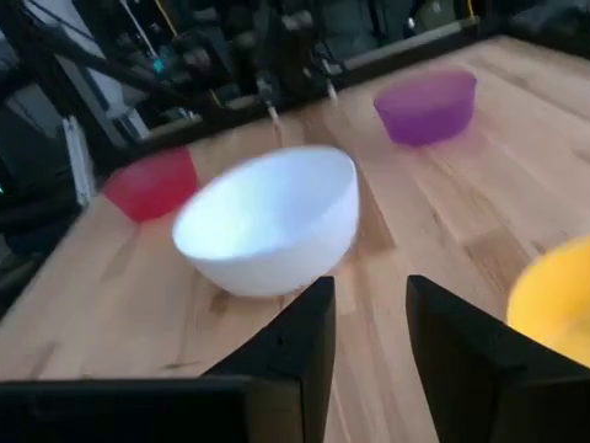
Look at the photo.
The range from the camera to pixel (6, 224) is 92.0 cm.
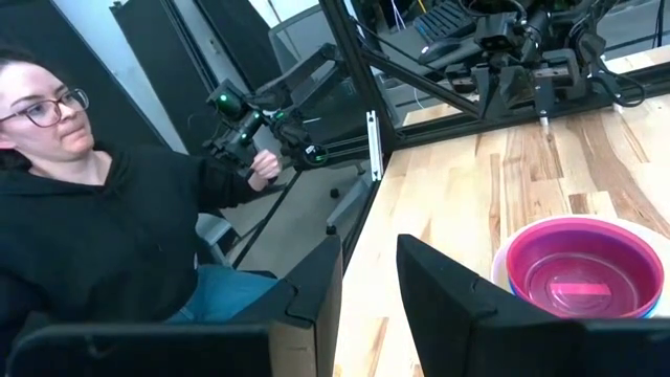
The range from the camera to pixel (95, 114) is 191.9 cm.
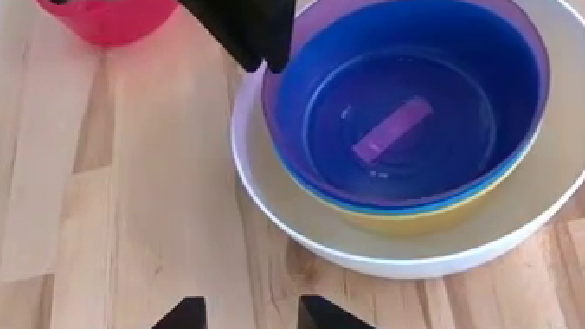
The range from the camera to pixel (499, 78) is 27.8 cm.
